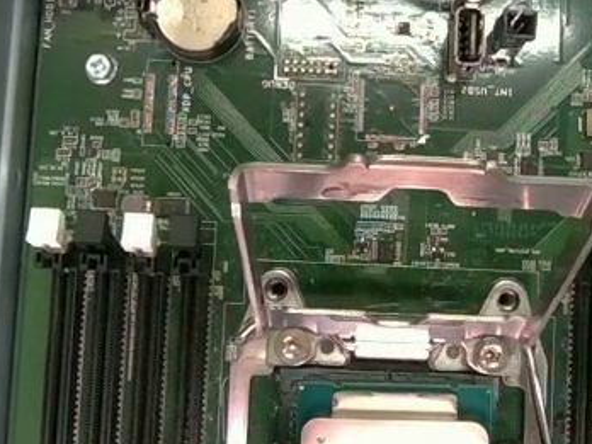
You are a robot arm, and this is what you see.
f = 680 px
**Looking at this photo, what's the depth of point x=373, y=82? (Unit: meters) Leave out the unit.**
0.165

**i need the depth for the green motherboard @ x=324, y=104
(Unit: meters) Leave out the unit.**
0.166

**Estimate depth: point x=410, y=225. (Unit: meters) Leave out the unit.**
0.163

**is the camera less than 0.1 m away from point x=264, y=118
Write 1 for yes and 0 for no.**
0

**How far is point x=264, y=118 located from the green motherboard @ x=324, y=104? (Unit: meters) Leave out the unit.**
0.015

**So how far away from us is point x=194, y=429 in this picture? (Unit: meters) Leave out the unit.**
0.163

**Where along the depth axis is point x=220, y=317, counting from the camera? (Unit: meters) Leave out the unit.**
0.164

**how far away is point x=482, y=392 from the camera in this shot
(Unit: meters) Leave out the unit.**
0.154

